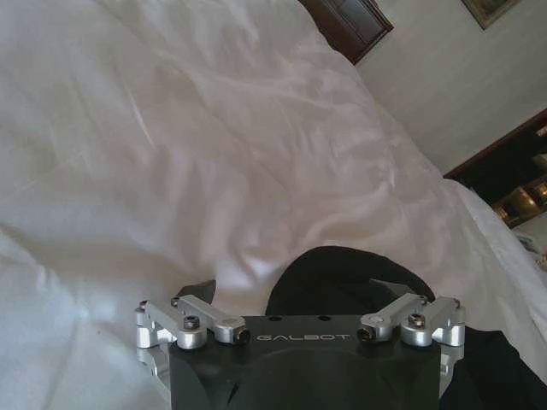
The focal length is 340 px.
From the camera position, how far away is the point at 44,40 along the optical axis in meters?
0.18

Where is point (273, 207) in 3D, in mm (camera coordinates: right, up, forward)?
(-1, 2, 292)

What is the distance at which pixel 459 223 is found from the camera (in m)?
0.94

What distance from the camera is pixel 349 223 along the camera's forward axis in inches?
16.32

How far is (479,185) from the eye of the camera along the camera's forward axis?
3254mm

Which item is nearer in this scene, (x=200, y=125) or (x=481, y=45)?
(x=200, y=125)

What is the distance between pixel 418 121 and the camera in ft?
10.59

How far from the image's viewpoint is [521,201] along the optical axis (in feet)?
7.06

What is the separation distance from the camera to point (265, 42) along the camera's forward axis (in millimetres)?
592

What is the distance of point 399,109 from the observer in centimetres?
319.9

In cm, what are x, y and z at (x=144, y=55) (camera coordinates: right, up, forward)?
(-9.6, 11.4, 24.9)

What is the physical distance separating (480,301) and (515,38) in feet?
10.18

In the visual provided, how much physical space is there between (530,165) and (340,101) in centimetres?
310.4

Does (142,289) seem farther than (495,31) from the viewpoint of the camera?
No

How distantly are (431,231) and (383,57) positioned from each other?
2.80 metres

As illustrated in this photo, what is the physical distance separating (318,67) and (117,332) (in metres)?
0.82

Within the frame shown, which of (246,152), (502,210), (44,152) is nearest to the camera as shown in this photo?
(44,152)

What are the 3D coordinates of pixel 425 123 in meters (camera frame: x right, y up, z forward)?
(1.451, 0.830, 3.226)

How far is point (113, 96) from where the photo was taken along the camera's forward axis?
0.643 feet

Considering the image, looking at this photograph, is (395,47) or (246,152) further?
(395,47)

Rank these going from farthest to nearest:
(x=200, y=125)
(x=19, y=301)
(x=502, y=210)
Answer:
(x=502, y=210) > (x=200, y=125) > (x=19, y=301)

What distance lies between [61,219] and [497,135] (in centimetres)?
381.7

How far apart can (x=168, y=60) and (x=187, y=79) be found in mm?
22
